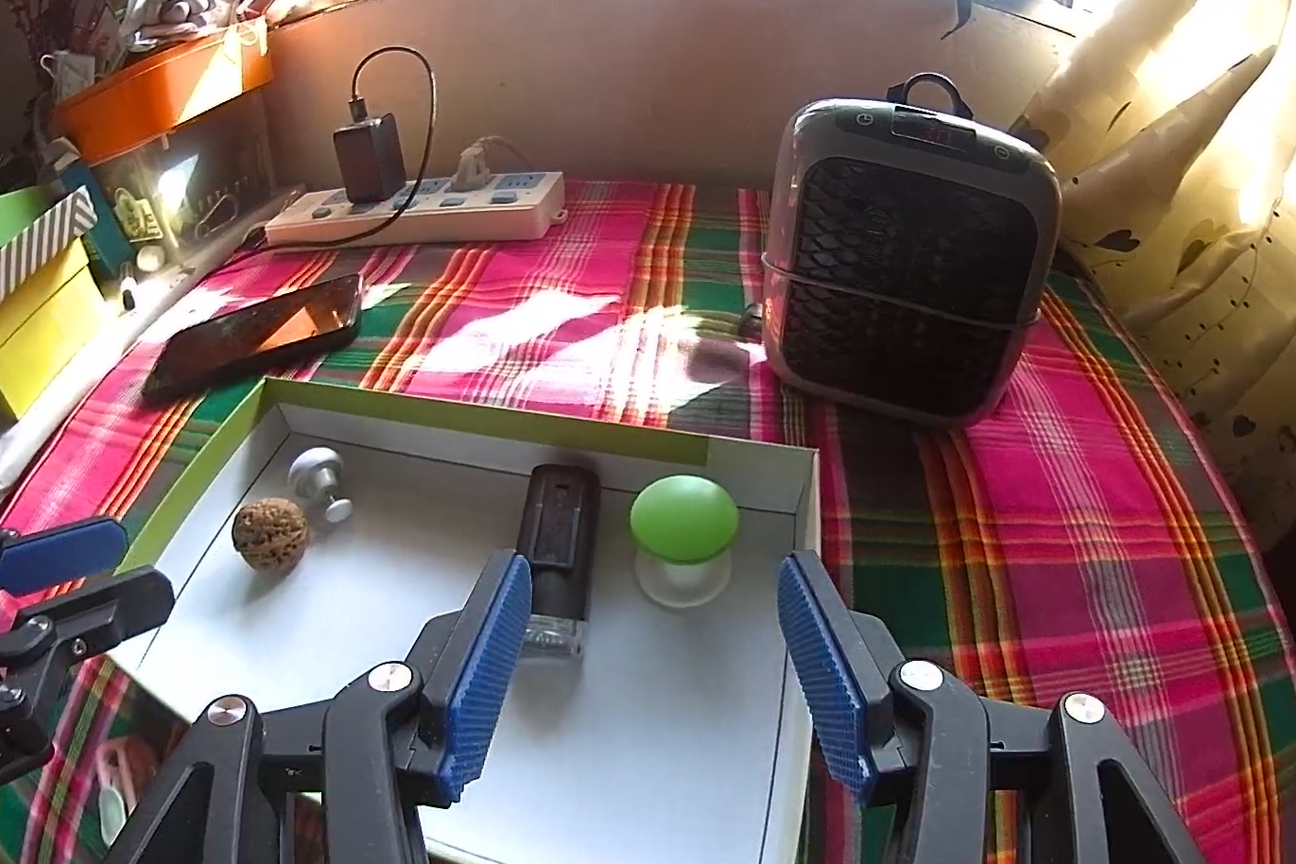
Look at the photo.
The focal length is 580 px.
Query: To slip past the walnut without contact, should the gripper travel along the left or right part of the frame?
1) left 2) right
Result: 2) right
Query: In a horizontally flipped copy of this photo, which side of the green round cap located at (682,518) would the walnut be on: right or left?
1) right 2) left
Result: 1) right
